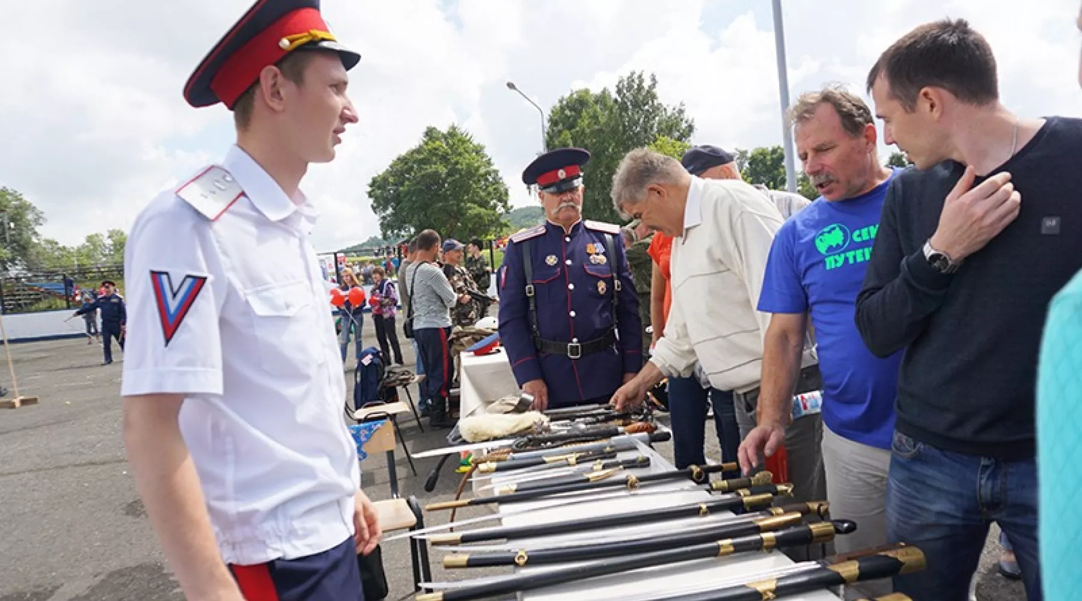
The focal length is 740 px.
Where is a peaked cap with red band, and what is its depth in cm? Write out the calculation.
Pixel: (556, 170)
Edges: (523, 182), (589, 159)
Span in pixels = sqrt((589 - 523)^2 + (182 - 159)^2) = 70 px
Real span: about 29.9 cm
Distance = focal length * real span / span in pixels = 740 * 29.9 / 70 = 316.1 cm
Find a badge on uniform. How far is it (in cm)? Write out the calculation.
Pixel: (174, 300)
Edges: (166, 345), (184, 276)
Span in pixels = sqrt((184 - 166)^2 + (345 - 276)^2) = 71 px
Real span: about 10.3 cm
Distance = focal length * real span / span in pixels = 740 * 10.3 / 71 = 107.4 cm
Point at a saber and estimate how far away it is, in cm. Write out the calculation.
Pixel: (641, 527)
Edges: (430, 541), (822, 508)
Span in pixels = sqrt((822 - 430)^2 + (541 - 508)^2) = 393 px
Real span: about 82.3 cm
Distance = focal length * real span / span in pixels = 740 * 82.3 / 393 = 155.0 cm
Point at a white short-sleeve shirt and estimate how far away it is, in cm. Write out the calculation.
Pixel: (244, 357)
Edges: (199, 175), (293, 558)
Span in pixels = sqrt((293 - 199)^2 + (558 - 175)^2) = 394 px
Real span: about 62.0 cm
Distance = focal length * real span / span in pixels = 740 * 62.0 / 394 = 116.4 cm
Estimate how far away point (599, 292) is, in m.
3.060
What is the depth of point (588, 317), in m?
3.034
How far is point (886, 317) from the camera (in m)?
1.482
